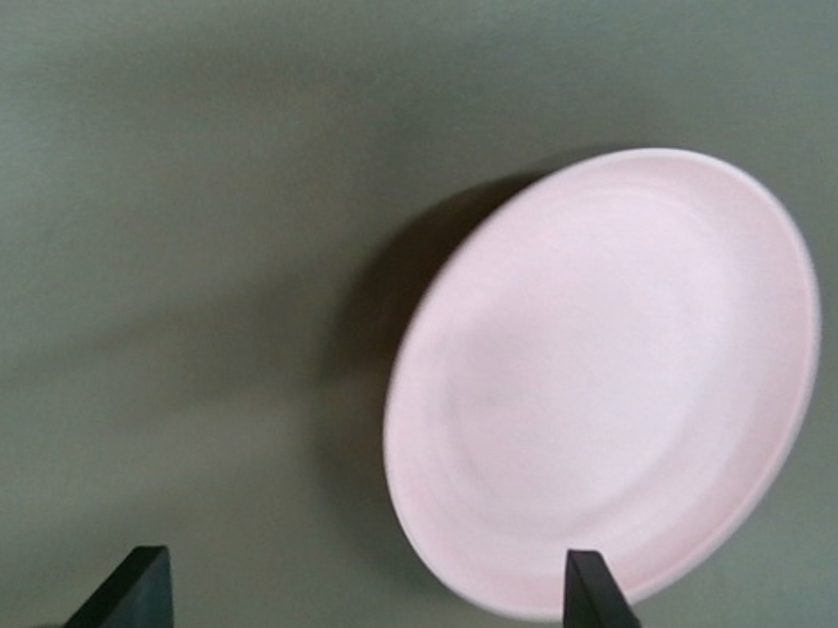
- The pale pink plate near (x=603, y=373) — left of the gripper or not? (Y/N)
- N
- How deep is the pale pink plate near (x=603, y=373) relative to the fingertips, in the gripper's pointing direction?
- 0.139 metres from the fingertips.
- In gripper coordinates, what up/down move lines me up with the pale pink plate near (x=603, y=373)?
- Go 0.032 metres up.
